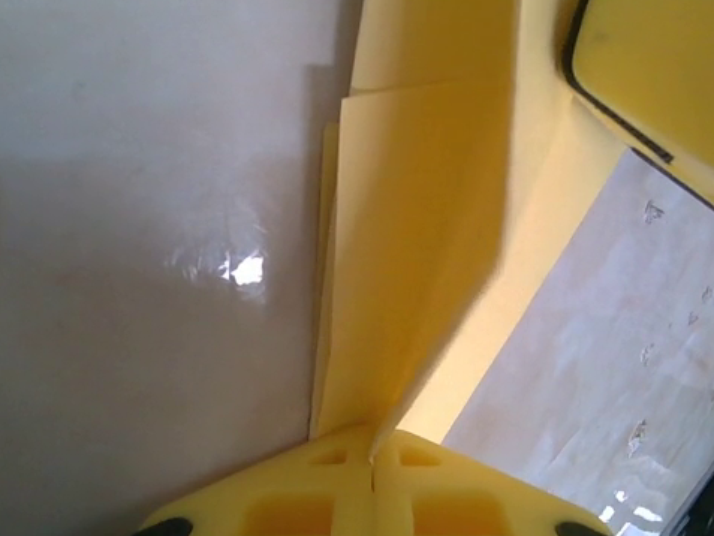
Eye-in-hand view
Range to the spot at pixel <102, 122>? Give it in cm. 5.3 cm.
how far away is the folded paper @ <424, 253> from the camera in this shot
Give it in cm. 7.3 cm.
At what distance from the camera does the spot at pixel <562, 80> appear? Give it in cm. 7.6 cm.
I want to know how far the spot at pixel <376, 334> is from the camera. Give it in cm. 7.8 cm.
